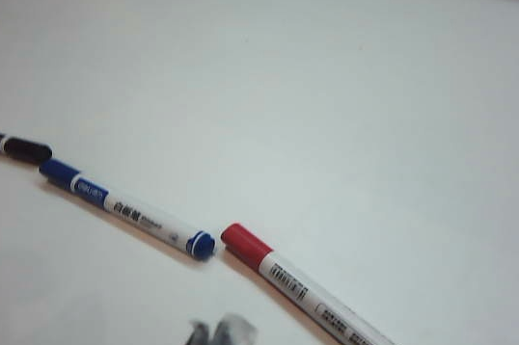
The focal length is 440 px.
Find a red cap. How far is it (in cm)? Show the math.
Pixel: (241, 242)
Endpoints: (236, 255), (252, 234)
Apparent size = √((252 − 236)² + (255 − 234)²) = 26 px
Actual size ≈ 1.5 cm
Depth = focal length × actual size / apparent size = 440 × 1.5 / 26 = 25.4 cm
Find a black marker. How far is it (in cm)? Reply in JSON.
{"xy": [20, 148], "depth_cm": 33.5}
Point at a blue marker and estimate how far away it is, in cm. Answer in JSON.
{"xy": [147, 218], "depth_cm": 27.4}
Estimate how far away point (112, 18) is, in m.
0.53
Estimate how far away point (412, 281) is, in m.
0.25
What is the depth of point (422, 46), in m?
0.44
